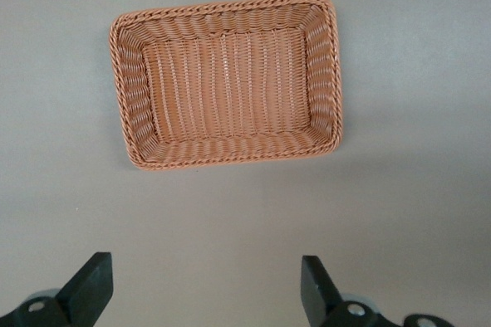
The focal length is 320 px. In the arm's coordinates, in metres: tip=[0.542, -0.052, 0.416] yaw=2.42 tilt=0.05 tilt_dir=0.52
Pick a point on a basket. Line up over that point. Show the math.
Basket: at (225, 7)
Going straight down, the gripper lands at: (225, 159)
Error right in the image ≈ 0.006 m
Error up in the image ≈ 0.231 m
Image right, in the arm's axes = (cos(yaw), sin(yaw)) = (cos(2.42), sin(2.42)) = (-0.751, 0.661)
Image up, in the arm's axes = (-sin(yaw), cos(yaw)) = (-0.661, -0.751)
Move = error right * image right + error up * image up = 0.006 * (-0.751, 0.661) + 0.231 * (-0.661, -0.751) = (-0.157, -0.170) m
Target = tip + move = (0.542, -0.052) + (-0.157, -0.170) = (0.385, -0.222) m
Length of the move = sqrt((-0.157)^2 + (-0.170)^2) = 0.231 m
Lined up before the move (within 0.02 m)? 0.231 >= 0.02, so no
